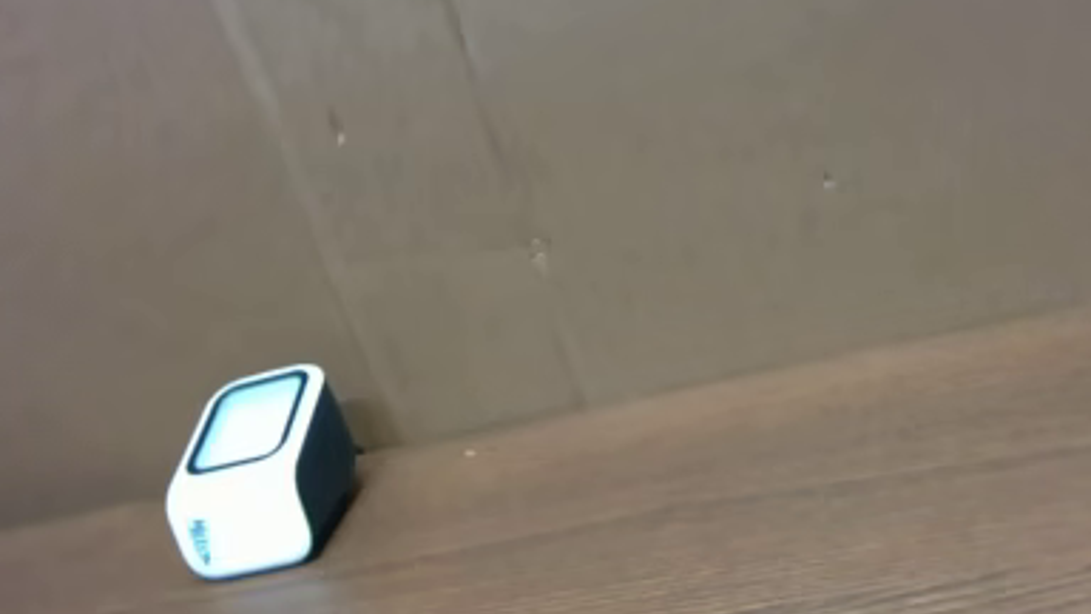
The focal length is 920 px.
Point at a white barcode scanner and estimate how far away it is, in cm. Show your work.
Position in the image: (259, 490)
Edge pixels: (168, 496), (353, 450)
Span in pixels = sqrt((353 - 168)**2 + (496 - 450)**2) = 191 px
Physical span ~ 11.8 cm
Distance = focal length * physical span / span in pixels = 920 * 11.8 / 191 = 56.8 cm
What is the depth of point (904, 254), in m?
0.583
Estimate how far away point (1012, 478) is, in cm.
43.9
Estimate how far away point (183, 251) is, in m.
0.657
